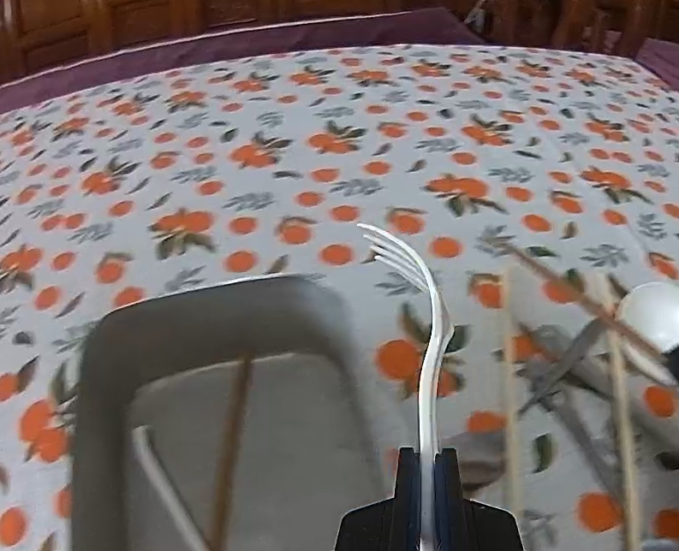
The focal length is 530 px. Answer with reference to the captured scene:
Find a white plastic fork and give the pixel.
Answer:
[430, 351]

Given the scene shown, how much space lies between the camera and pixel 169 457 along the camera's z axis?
0.232m

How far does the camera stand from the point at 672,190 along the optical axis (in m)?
0.399

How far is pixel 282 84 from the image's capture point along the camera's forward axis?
56.1cm

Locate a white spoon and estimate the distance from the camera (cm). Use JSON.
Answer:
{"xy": [177, 512], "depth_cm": 21.1}

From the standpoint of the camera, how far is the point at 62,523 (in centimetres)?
20.8

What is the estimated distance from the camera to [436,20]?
3.641 feet

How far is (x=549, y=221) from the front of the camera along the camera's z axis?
1.183ft

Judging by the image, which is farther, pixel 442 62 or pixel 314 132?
pixel 442 62

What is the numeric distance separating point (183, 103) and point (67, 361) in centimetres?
35.0

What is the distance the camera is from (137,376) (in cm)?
25.5

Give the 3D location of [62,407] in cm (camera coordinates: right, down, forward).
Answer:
(-15.7, 6.7, 25.7)

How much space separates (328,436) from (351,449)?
0.042ft

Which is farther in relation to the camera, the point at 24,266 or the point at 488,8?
the point at 488,8

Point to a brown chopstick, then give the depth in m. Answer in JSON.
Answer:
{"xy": [230, 446], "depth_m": 0.236}

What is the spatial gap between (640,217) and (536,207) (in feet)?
0.292

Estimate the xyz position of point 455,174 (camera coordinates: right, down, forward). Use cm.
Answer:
(9.0, -8.1, 40.7)

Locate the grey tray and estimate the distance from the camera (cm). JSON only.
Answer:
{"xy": [122, 351], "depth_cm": 24.0}

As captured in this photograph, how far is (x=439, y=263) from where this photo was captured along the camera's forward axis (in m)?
0.327

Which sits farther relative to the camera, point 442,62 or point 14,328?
point 442,62

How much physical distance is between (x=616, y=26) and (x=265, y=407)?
38.56 inches
